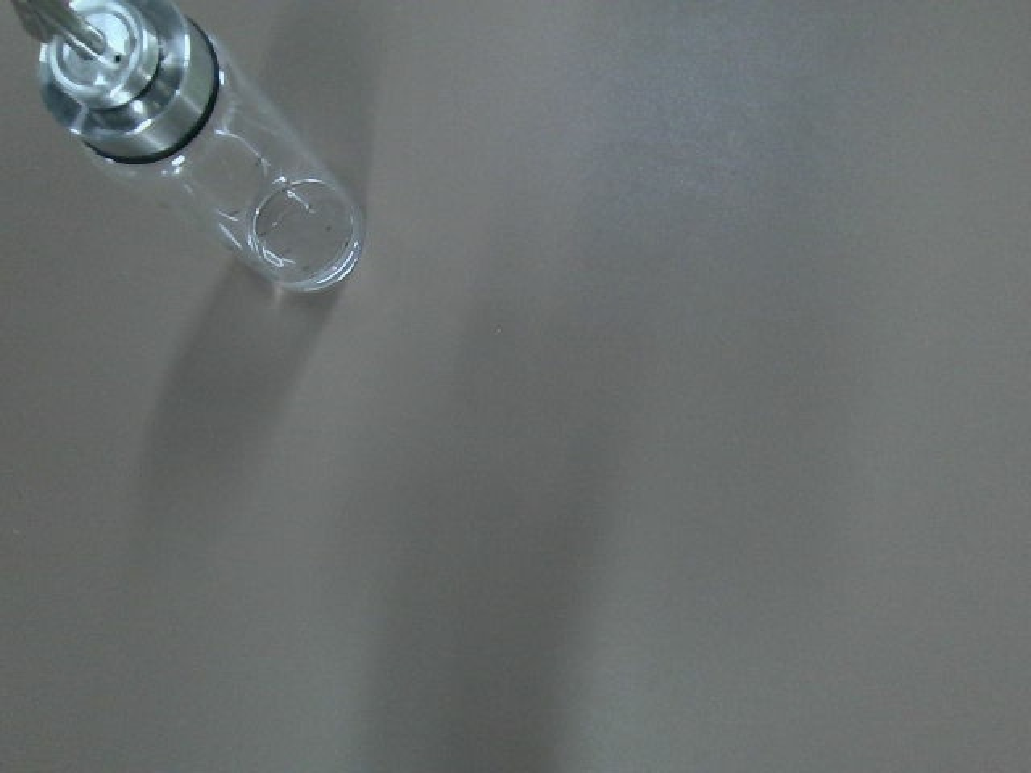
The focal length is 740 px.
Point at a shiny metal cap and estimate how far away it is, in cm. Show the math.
Pixel: (137, 100)
Edges: (41, 81), (216, 81)
Apparent size = 216 − 41 = 175 px
Real size ≈ 5.1 cm
Distance from the camera = focal length × real size / apparent size = 740 × 5.1 / 175 = 21.6 cm
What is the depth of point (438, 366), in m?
0.377
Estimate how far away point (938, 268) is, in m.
0.364
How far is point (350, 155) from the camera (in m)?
0.393
